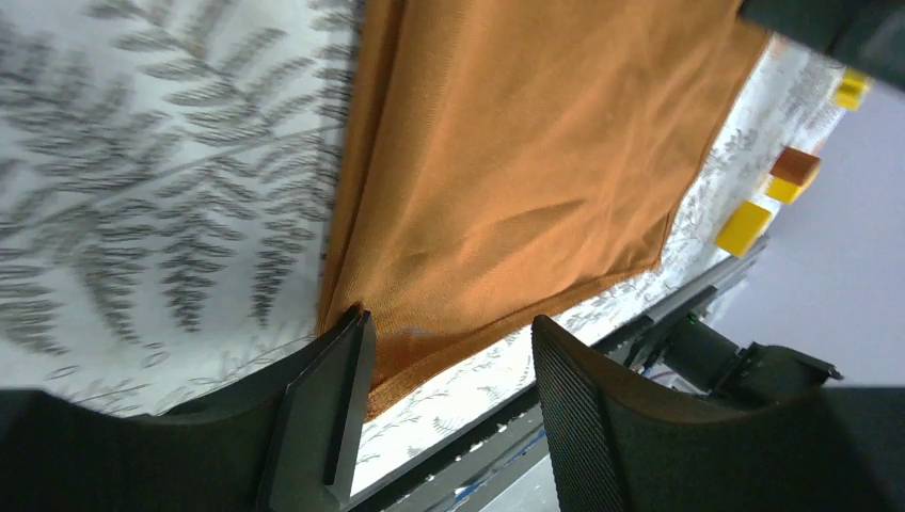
Q: Which way should I jog the tool to line it up with the yellow block located at <743, 229>, left or right? Answer in JSON.
A: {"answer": "right"}
Q: 10cm forward along the gripper axis — would that still leave it short of the yellow block located at <743, 229>? Answer in JSON.
A: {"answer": true}
Q: What distance is the fabric located at <541, 107> from the robot's fingertips (cm)? Answer in JSON.
A: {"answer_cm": 7.7}
